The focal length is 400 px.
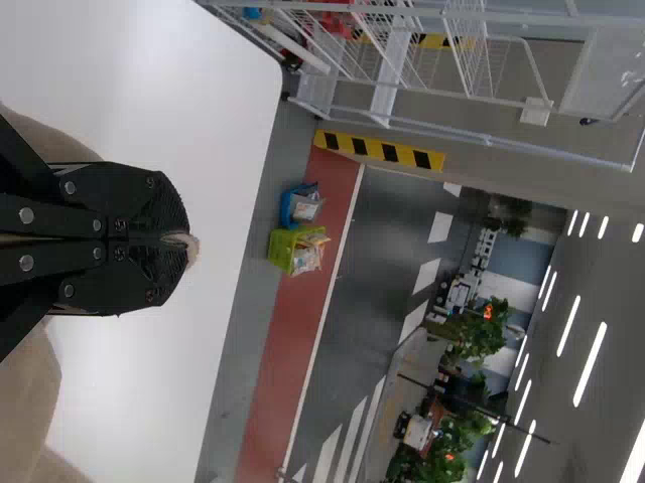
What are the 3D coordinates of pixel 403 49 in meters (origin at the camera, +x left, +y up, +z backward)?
(-0.424, 0.977, -2.041)

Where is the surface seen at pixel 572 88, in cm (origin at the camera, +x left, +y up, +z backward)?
(-81.5, 48.7, -127.1)

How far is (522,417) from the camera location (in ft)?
29.319

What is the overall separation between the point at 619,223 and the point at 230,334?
6834 mm

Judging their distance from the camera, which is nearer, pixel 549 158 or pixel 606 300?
pixel 549 158

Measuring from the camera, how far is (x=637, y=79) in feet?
3.584

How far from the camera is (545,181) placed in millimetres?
1874

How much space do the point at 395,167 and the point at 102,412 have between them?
2323mm

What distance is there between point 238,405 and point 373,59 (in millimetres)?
2278

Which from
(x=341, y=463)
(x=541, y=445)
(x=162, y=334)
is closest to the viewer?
(x=162, y=334)

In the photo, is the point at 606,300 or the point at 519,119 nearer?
the point at 519,119

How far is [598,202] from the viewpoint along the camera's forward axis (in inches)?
74.79

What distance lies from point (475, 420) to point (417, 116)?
12.991 meters

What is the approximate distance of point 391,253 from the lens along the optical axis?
4794 millimetres

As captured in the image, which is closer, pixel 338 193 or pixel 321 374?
pixel 338 193

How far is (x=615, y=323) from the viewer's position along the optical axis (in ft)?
16.686

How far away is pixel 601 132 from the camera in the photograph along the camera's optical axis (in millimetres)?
1773

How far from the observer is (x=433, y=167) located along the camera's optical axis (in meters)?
2.122

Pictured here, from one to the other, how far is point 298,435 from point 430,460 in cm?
793.6

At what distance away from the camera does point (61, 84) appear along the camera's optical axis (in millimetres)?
392

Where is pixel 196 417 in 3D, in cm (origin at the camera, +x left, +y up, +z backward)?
(24.0, -34.4, -75.1)

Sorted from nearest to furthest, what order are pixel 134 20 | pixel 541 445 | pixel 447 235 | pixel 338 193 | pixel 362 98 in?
pixel 134 20 → pixel 362 98 → pixel 338 193 → pixel 541 445 → pixel 447 235

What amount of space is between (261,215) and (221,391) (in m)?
1.072
